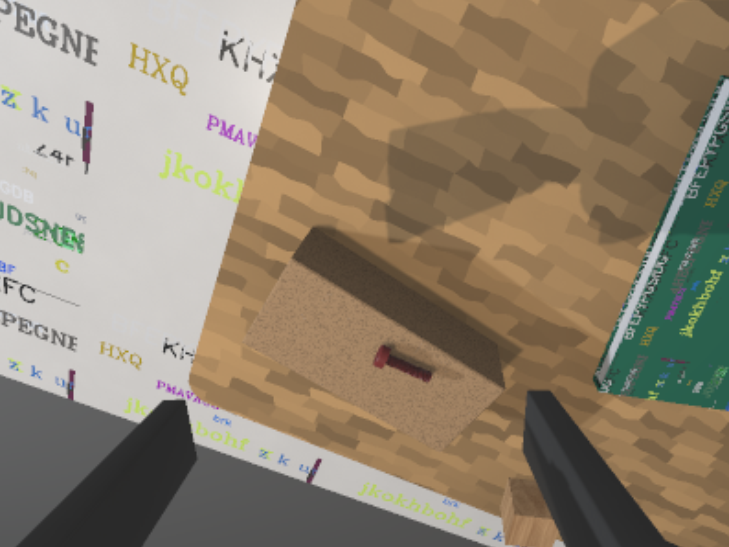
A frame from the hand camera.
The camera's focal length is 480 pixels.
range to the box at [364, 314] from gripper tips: 113mm
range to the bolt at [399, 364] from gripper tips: 114mm
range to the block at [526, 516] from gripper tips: 236mm
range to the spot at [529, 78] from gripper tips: 178mm
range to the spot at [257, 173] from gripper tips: 172mm
